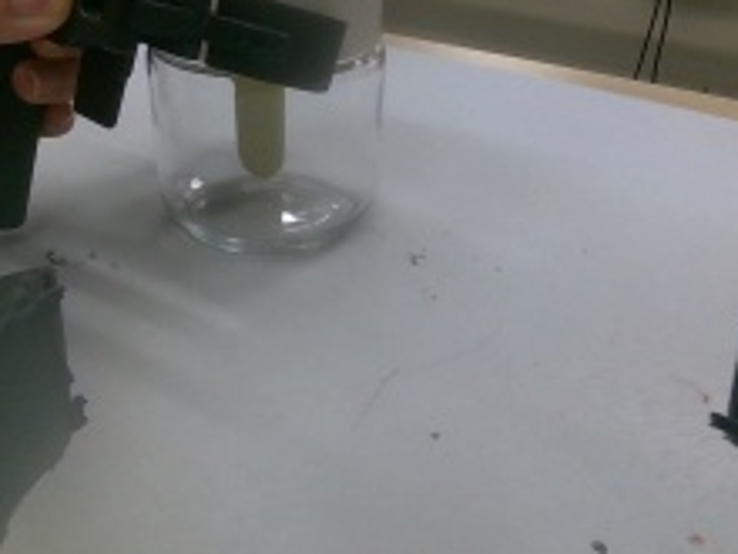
**Question:** For the spot at (471,434) and the spot at (206,337), which is farther from the camera?
**Answer:** spot at (206,337)

**Question:** how far away is the spot at (303,146) from the camera in this shot
(Unit: inches)
**Answer:** 9.5

**Question:** If you measured straight from the spot at (524,327) to the spot at (303,146) with a ruler, what would you get in inches?
**Answer:** 3.6

**Question:** Out of the spot at (199,21) and the spot at (384,236), which is closer in?
**Answer:** spot at (199,21)

**Question:** Range to the spot at (162,465) in inches?
**Answer:** 7.1

**Question:** How distant is the spot at (162,465) from the spot at (199,21) in inches?
**Answer:** 4.6

